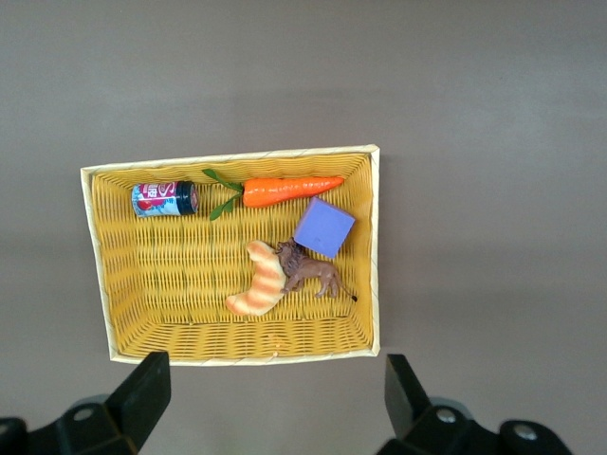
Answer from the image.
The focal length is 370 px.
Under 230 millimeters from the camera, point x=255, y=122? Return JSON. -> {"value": false}
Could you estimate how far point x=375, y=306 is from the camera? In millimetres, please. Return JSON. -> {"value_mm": 497}
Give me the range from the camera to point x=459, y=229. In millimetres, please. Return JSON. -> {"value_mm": 547}
